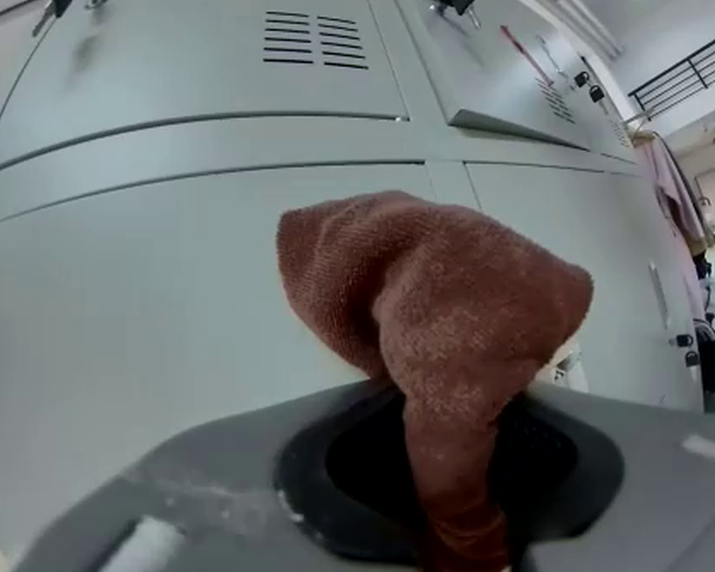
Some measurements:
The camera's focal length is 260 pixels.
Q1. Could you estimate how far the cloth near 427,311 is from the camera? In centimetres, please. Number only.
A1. 7

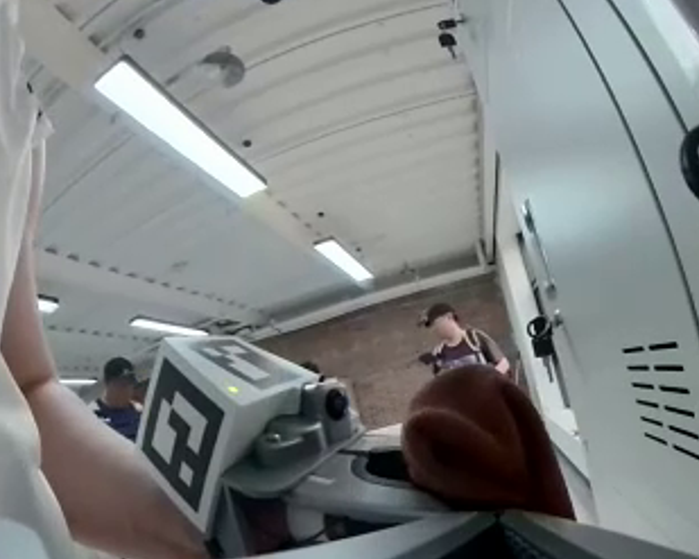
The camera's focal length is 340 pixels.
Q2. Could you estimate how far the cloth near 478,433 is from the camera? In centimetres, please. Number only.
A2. 11

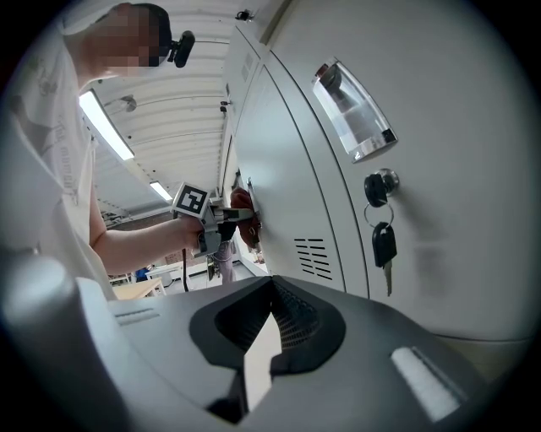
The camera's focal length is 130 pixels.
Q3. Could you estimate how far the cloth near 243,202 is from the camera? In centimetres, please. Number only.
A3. 33

